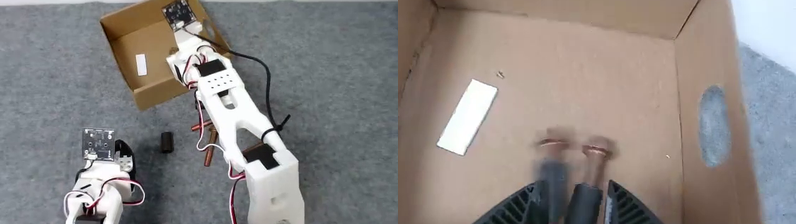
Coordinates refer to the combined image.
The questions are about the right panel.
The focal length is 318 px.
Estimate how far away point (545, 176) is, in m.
0.20
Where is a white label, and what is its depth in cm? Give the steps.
Position in the image: (467, 116)
Endpoints: (449, 151), (486, 83)
Size in pixels = sqrt((486 - 449)^2 + (151 - 83)^2) = 77 px
Actual size: about 5.2 cm
Distance from the camera = focal length * actual size / size in pixels = 318 * 5.2 / 77 = 21.5 cm
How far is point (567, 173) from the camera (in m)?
0.20
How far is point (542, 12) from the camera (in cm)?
23.7
